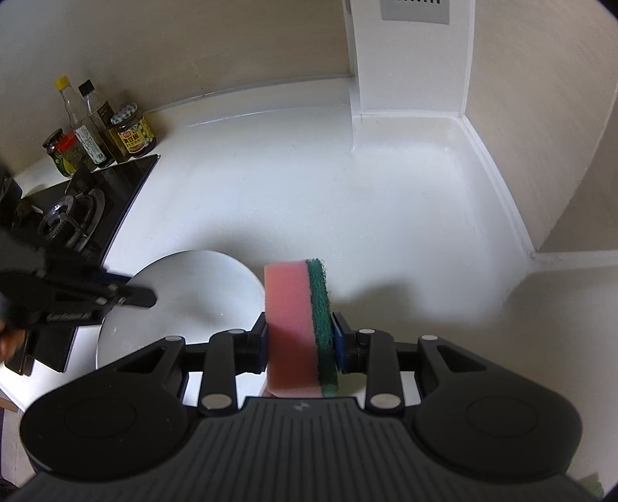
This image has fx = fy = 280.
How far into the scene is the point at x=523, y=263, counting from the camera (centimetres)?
around 19.1 centimetres
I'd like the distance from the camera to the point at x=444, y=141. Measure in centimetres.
around 34.0 centimetres
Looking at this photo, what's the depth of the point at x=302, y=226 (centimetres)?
around 31.2 centimetres
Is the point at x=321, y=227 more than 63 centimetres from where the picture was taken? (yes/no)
no
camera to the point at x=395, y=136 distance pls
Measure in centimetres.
around 34.9 centimetres
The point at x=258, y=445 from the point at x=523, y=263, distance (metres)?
around 0.245 metres
